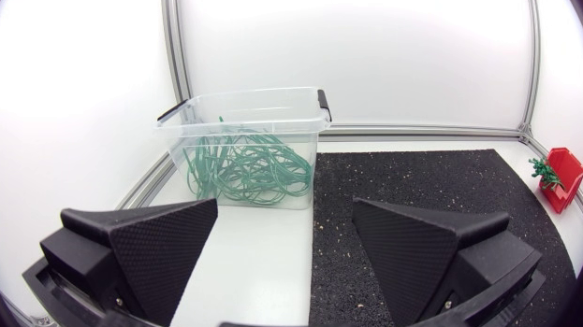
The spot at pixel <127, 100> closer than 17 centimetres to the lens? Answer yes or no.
no
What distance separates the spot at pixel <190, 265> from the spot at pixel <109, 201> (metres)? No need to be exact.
Around 0.40 metres.
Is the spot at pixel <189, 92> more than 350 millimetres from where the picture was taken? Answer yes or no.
yes
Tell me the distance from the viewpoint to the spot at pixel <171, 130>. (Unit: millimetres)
That's 290 millimetres.
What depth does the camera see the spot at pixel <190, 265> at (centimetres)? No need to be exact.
I'd estimate 7 centimetres.
